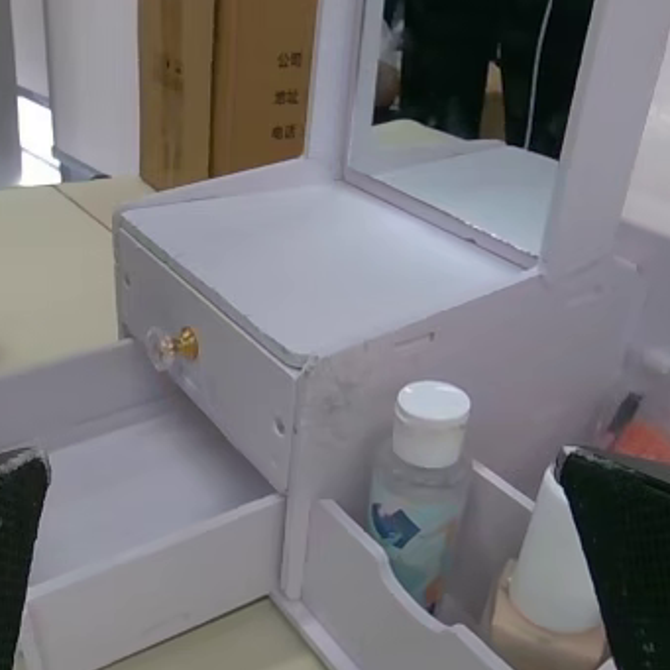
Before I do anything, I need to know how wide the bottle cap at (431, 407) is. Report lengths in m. 0.021
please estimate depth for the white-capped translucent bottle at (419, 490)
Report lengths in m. 0.249
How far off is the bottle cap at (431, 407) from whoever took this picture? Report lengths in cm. 24.2
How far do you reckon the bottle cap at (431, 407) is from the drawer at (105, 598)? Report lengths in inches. 5.0
